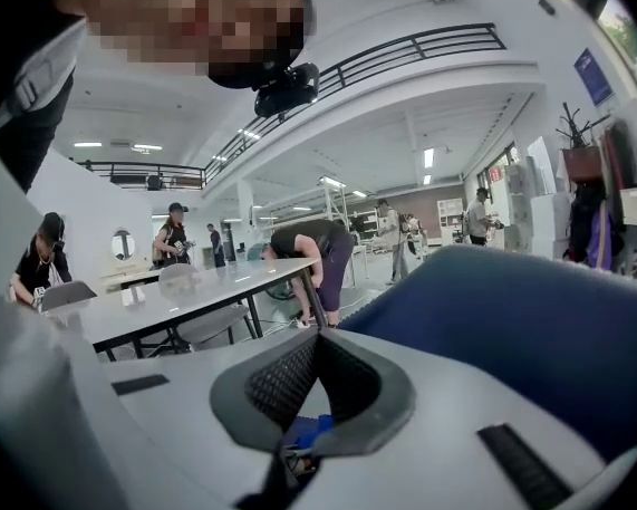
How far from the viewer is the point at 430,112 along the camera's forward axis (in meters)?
1.904

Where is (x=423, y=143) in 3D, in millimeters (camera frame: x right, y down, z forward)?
(2347, -2485, 2946)

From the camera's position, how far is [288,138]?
248.1 cm

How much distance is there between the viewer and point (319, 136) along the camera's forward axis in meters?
2.274

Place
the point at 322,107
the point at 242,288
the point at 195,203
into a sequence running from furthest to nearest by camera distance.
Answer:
the point at 195,203 > the point at 322,107 > the point at 242,288

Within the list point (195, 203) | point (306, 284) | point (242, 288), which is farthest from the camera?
point (195, 203)

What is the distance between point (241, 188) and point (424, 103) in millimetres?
3817

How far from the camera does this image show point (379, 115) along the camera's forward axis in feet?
5.848

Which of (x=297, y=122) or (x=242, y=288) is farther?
(x=297, y=122)

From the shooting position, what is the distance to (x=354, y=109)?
180.1 cm

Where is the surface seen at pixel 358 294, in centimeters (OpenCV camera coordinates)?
(53.6, 52.7, 219.8)

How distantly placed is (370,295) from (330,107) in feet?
8.749

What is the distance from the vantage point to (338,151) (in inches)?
129.40

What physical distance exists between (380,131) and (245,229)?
349.0 centimetres

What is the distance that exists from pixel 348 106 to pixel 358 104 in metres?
0.150

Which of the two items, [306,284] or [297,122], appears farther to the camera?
[297,122]

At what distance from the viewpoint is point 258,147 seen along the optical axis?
2.797m

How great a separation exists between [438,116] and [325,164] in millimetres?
2607

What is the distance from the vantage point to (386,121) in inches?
88.30

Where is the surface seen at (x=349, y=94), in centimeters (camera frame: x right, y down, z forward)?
(40.9, -215.3, 169.3)

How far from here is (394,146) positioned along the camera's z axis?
10.373 feet

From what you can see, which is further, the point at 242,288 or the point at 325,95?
the point at 325,95

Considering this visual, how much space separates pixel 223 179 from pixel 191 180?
208.9 cm
